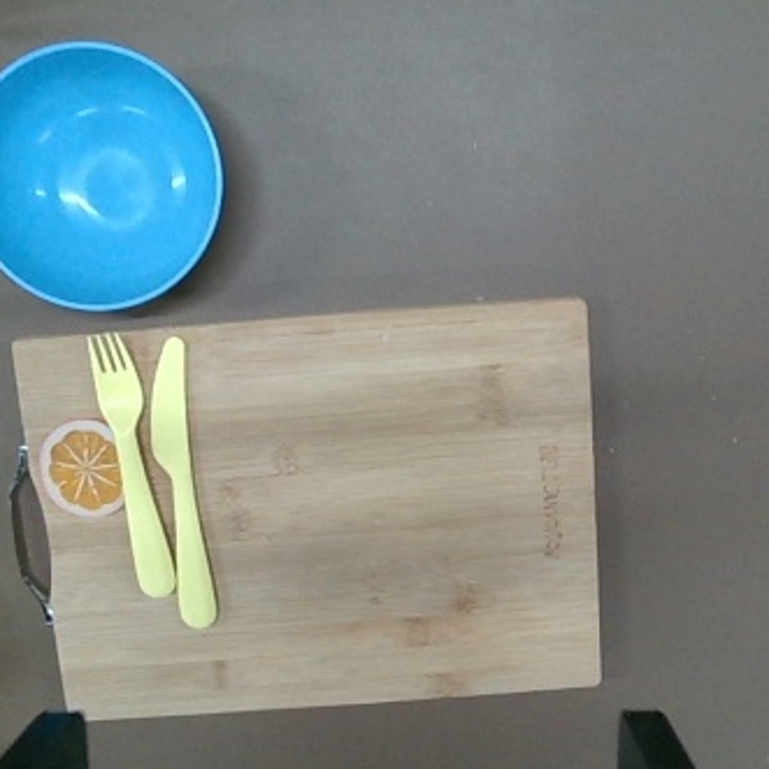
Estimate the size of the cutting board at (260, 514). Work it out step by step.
True size ≈ 32.4 cm
Endpoints: (46, 529), (593, 493)
Size in the image = √((593 - 46)² + (529 - 493)²) = 548 px
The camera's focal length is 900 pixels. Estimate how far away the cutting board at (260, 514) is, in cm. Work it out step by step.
Depth = focal length × true size / size in the image = 900 × 32.4 / 548 = 53.2 cm
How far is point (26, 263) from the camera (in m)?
0.47
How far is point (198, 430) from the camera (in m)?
0.52
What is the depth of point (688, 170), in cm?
51.5
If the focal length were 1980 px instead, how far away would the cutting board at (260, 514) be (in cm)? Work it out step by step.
Depth = focal length × true size / size in the image = 1980 × 32.4 / 548 = 117.1 cm
